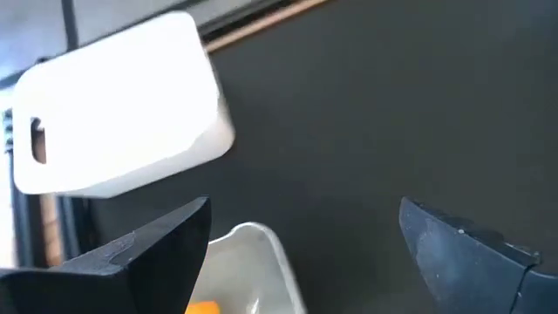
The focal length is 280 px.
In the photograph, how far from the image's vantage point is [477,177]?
27.2 cm

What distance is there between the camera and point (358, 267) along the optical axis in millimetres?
267

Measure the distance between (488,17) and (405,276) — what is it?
0.985ft

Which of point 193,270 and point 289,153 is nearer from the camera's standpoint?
point 193,270

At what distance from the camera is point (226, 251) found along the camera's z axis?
27.3cm

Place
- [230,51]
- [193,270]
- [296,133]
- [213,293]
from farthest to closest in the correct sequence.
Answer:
[230,51]
[296,133]
[213,293]
[193,270]

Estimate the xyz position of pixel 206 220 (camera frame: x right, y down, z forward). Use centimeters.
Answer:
(-2.5, 2.0, 9.4)

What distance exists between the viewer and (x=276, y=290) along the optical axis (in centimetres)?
26.4

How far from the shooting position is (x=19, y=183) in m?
0.27

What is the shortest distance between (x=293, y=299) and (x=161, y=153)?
0.18 m

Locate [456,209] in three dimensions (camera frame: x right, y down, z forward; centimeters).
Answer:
(16.7, 4.8, 26.7)

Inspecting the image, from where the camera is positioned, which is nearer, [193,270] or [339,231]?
[193,270]

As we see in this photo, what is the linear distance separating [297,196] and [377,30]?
0.22 m

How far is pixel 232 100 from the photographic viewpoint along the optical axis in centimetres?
34.1

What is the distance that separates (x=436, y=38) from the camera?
12.60 inches

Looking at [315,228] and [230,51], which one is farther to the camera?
[230,51]

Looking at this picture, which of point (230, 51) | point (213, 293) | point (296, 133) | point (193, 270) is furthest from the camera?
point (230, 51)

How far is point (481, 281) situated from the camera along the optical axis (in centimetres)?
6.5

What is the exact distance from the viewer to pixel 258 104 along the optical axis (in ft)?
1.09

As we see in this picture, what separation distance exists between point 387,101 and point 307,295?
0.22 m

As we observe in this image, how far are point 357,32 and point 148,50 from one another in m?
0.24

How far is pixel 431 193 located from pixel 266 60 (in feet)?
0.78

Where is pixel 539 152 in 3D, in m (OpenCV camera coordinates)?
(0.249, -0.007, 0.270)
